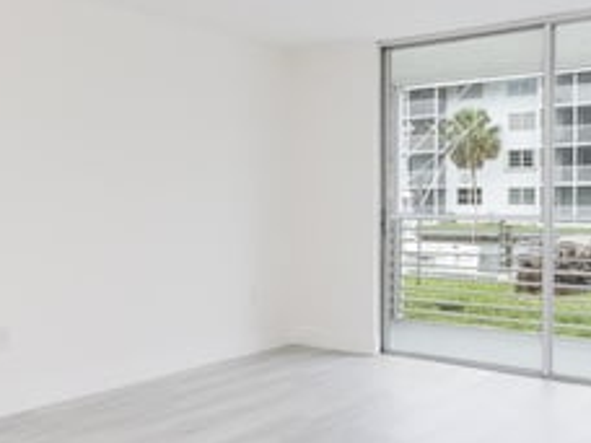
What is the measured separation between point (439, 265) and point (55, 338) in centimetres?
299

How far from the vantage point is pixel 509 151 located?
570 centimetres

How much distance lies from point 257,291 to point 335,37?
1.98 metres

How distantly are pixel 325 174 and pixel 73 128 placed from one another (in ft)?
7.42

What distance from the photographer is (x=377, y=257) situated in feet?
19.5

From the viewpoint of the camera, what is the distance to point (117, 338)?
188 inches

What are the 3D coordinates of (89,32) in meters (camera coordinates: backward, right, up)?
(-4.55, -1.25, 1.14)

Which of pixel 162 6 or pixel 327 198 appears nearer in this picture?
pixel 162 6

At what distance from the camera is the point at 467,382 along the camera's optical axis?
5125mm

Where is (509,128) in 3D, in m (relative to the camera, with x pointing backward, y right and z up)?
(-5.69, 1.44, 0.65)

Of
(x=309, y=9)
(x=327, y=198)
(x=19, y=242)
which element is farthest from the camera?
(x=327, y=198)

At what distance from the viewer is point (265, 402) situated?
4508 mm

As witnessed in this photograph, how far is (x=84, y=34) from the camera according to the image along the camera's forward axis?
4.52m

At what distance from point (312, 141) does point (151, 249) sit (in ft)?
5.76

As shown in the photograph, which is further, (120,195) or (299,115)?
(299,115)

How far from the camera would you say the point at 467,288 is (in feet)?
19.9

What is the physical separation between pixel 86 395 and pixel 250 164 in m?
2.21

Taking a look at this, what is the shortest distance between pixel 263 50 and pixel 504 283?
8.13 feet

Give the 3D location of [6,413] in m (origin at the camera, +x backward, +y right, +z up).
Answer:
(-4.05, -1.56, -1.03)

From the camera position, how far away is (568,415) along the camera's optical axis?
4413mm

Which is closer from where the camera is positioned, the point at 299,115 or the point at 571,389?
the point at 571,389

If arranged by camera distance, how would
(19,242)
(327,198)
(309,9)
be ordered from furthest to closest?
(327,198) > (309,9) > (19,242)

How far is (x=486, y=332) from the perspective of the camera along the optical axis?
6405 mm
